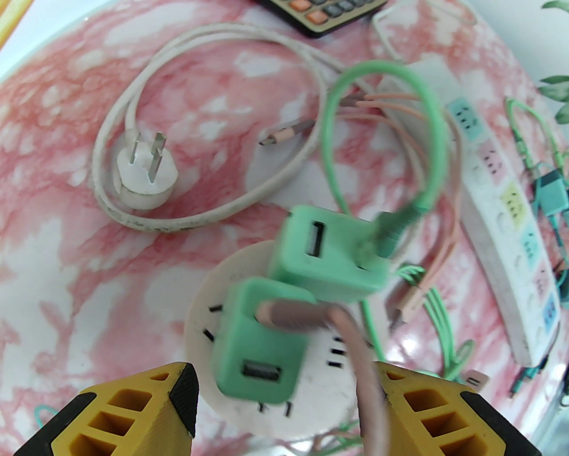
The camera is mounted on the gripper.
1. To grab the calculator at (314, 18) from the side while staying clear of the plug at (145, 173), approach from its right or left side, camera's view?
right
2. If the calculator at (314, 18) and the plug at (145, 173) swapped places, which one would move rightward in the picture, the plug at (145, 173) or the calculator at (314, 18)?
the plug
